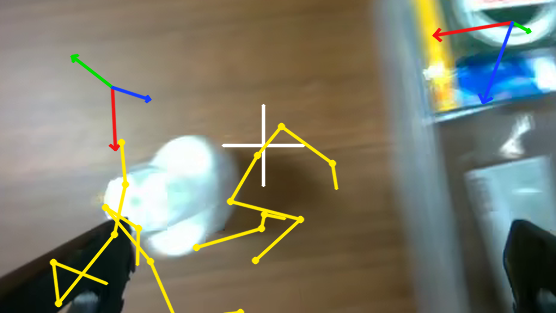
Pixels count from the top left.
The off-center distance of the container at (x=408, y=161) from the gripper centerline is 6.8 centimetres right.
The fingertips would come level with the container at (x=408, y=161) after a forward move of 18.1 centimetres.
